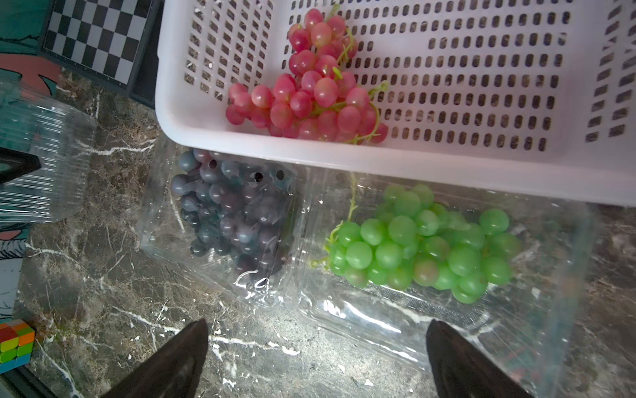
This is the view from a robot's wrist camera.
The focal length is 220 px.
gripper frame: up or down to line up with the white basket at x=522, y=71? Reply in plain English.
To aim directly at the white basket at x=522, y=71, the end effector must shift, in its own frame, up.
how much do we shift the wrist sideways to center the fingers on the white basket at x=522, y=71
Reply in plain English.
The left-right offset of the white basket with respect to the end effector is 16.9 centimeters right.
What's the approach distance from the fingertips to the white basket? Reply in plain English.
The approach depth from the fingertips to the white basket is about 14.9 centimeters.
